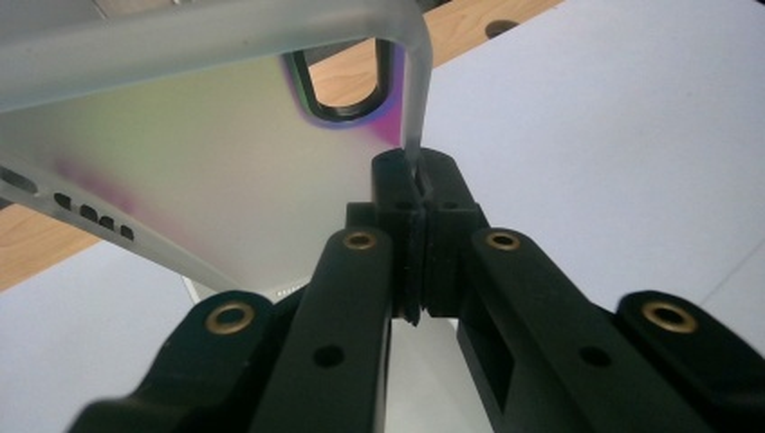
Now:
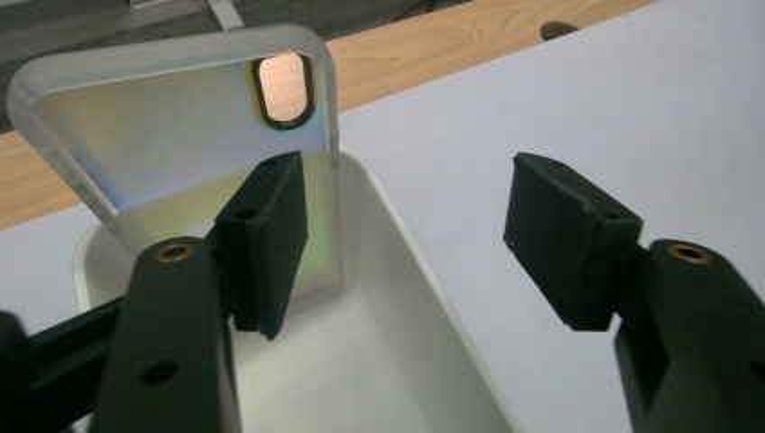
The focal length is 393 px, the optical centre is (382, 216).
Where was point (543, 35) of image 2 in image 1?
[489, 33]
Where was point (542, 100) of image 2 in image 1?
[486, 91]
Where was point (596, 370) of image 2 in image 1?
hidden
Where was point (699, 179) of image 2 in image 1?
[617, 137]
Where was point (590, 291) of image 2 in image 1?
on the gripper
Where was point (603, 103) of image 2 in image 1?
[537, 86]
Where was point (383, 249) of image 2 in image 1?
hidden
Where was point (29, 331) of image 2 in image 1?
[126, 310]
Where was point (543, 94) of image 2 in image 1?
[487, 86]
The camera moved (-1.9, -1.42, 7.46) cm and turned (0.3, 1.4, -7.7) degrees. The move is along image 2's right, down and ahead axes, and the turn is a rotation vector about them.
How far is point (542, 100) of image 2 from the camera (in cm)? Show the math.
Match in image 1: (486, 91)
Lens distortion: small
With the camera's turn undone = (486, 91) rotated by (-0.3, -1.4, 7.7) degrees = (491, 108)
Disparity in x = 491 − 542 = -51 px
Pixels from centre = 491 − 382 = 109 px
Depth = (focal length × move right − pixels from centre × move ahead) ÷ disparity = (393 × (-1.9) − 109 × 7.46) ÷ (-51) = (-746.7 − 813.14) ÷ (-51) = -1559.84 ÷ (-51) = 30.6 cm
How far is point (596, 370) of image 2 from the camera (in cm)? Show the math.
Match in image 1: hidden, so can't triangulate
Depth ≈ 20.8 cm
